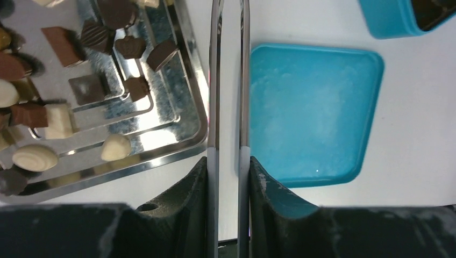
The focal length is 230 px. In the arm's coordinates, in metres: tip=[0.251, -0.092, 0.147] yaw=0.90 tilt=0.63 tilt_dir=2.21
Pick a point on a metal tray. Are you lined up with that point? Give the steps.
Metal tray: pixel (162, 122)
Going straight down, the gripper lands at: (209, 114)
Offset right in the picture ≈ -0.056 m
Offset up in the picture ≈ -0.007 m
Picture right, in the arm's axes = (cos(yaw), sin(yaw)) = (cos(0.90), sin(0.90)) = (0.622, 0.783)
Picture up, in the arm's axes = (-sin(yaw), cos(yaw)) = (-0.783, 0.622)
Move = offset right × picture right + offset up × picture up = -0.056 × (0.622, 0.783) + (-0.007) × (-0.783, 0.622) = (-0.029, -0.048) m
Goal = tip + move = (0.251, -0.092) + (-0.029, -0.048) = (0.222, -0.140) m
Distance to move = √((-0.029)² + (-0.048)²) = 0.056 m
Lined up (within 0.02 m)? 0.056 ≥ 0.02, so no
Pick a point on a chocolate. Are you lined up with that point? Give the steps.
Chocolate: pixel (130, 45)
Going straight down, the gripper lands at: (209, 114)
Offset right in the picture ≈ -0.077 m
Offset up in the picture ≈ 0.077 m
Picture right, in the arm's axes = (cos(yaw), sin(yaw)) = (cos(0.90), sin(0.90)) = (0.622, 0.783)
Picture up, in the arm's axes = (-sin(yaw), cos(yaw)) = (-0.783, 0.622)
Move = offset right × picture right + offset up × picture up = -0.077 × (0.622, 0.783) + 0.077 × (-0.783, 0.622) = (-0.108, -0.012) m
Goal = tip + move = (0.251, -0.092) + (-0.108, -0.012) = (0.143, -0.104) m
Distance to move = √((-0.108)² + (-0.012)²) = 0.109 m
Lined up (within 0.02 m)? 0.109 ≥ 0.02, so no
